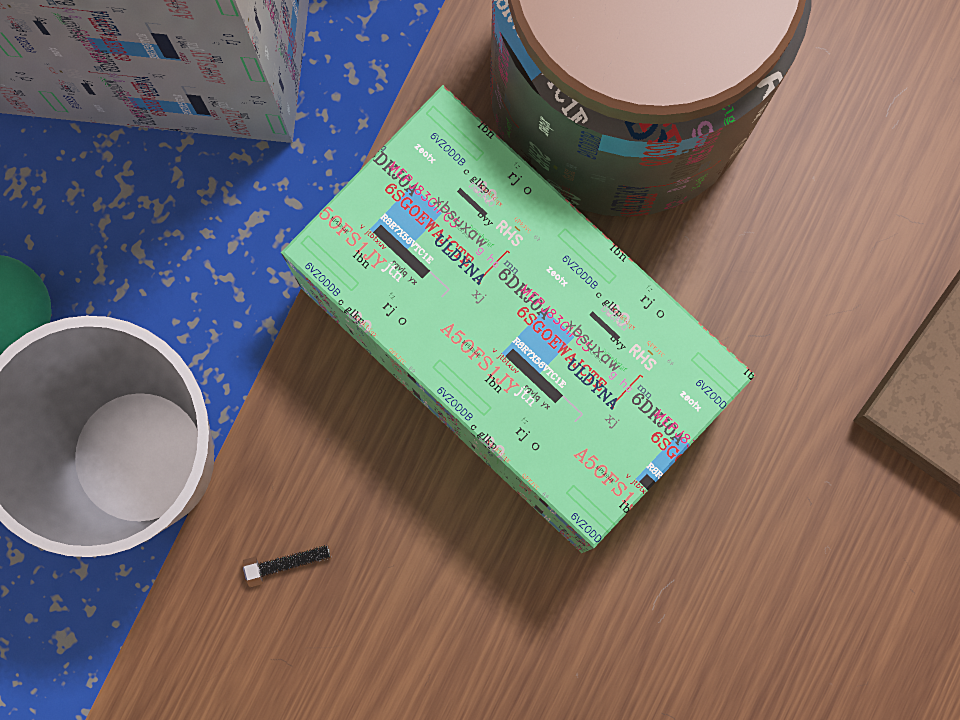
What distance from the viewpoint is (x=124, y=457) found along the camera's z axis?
26.94 inches

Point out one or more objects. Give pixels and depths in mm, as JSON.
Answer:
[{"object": "box", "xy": [514, 320], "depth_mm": 619}]

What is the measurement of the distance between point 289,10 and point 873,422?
8.69 inches

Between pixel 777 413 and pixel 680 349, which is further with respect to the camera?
pixel 777 413

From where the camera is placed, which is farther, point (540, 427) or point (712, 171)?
point (712, 171)

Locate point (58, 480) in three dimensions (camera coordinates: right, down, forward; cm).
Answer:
(-13.0, 3.7, 66.1)

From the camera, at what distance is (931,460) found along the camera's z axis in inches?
26.29

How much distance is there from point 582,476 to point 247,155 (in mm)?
169

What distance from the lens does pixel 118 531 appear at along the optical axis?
0.641 meters

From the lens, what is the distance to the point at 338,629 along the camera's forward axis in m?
0.682

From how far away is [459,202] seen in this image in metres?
0.623

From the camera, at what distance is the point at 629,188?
0.644 m

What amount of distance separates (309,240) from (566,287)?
76 millimetres

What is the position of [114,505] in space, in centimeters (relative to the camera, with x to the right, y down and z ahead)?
(-11.6, 4.6, 68.3)

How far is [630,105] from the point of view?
22.05 inches

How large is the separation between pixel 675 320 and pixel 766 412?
0.085 meters

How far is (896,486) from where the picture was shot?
2.256 feet
